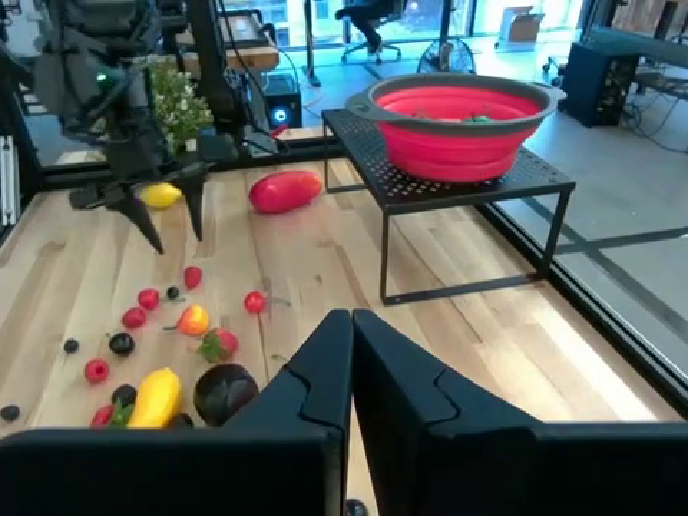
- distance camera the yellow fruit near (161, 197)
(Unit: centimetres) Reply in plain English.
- The scene depth at the yellow fruit near (161, 197) is 73.6 cm.
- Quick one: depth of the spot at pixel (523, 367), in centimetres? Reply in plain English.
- From where the picture was taken, the spot at pixel (523, 367) is about 47.6 cm away.
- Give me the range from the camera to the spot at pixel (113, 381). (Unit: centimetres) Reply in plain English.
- The spot at pixel (113, 381) is at a depth of 45.2 cm.
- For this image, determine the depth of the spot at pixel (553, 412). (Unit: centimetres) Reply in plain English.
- Looking through the camera, the spot at pixel (553, 412) is about 43.3 cm away.
